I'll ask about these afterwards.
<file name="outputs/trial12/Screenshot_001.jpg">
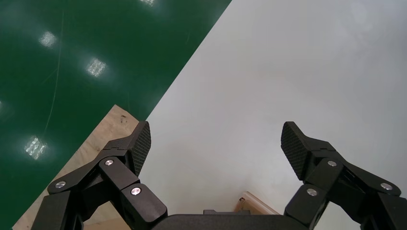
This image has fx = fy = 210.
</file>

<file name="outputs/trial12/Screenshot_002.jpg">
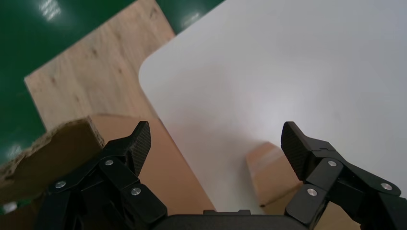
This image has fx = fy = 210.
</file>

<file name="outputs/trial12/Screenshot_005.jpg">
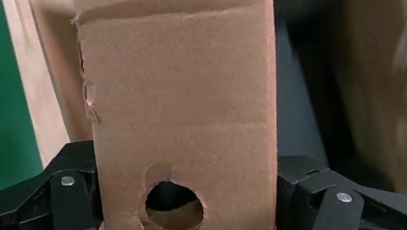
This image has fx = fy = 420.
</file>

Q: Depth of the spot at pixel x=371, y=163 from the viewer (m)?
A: The spot at pixel x=371, y=163 is at a depth of 0.577 metres.
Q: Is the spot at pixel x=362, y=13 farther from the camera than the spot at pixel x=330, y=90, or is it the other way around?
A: Measured from the camera, the farther of the spot at pixel x=362, y=13 and the spot at pixel x=330, y=90 is the spot at pixel x=330, y=90.
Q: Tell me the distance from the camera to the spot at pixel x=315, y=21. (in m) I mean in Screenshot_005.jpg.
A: The camera depth at the spot at pixel x=315, y=21 is 0.551 metres.
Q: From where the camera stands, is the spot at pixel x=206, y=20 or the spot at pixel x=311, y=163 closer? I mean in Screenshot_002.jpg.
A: Between the spot at pixel x=206, y=20 and the spot at pixel x=311, y=163, the lens is nearest to the spot at pixel x=311, y=163.
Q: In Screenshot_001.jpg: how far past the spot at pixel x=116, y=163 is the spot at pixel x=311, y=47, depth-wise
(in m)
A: Behind the spot at pixel x=116, y=163, at a greater camera distance, sits the spot at pixel x=311, y=47, by 0.308 metres.
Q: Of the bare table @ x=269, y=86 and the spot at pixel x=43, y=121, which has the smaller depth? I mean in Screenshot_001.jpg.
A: Of the bare table @ x=269, y=86 and the spot at pixel x=43, y=121, the lower depth value goes to the bare table @ x=269, y=86.
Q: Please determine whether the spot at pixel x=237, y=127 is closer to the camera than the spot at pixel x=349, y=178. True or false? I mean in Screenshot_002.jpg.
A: False
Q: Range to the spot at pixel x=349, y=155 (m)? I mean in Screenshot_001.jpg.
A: Along the camera's viewing axis, the spot at pixel x=349, y=155 is 0.362 metres out.
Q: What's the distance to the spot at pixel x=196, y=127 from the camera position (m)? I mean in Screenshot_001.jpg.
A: The range from the camera to the spot at pixel x=196, y=127 is 0.411 metres.
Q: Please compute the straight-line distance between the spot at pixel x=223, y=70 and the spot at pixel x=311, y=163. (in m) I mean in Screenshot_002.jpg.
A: Measured point to point, the spot at pixel x=223, y=70 and the spot at pixel x=311, y=163 are 0.258 metres apart.
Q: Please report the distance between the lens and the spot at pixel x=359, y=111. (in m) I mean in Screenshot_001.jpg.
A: The camera is separated from the spot at pixel x=359, y=111 by 0.375 metres.
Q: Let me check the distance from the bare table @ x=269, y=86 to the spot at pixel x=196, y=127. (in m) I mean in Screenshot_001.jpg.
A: The straight-line distance between the bare table @ x=269, y=86 and the spot at pixel x=196, y=127 is 0.164 metres.
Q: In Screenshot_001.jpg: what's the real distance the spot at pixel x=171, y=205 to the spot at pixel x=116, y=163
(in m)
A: As the crow flies, the spot at pixel x=171, y=205 to the spot at pixel x=116, y=163 is 0.314 metres.
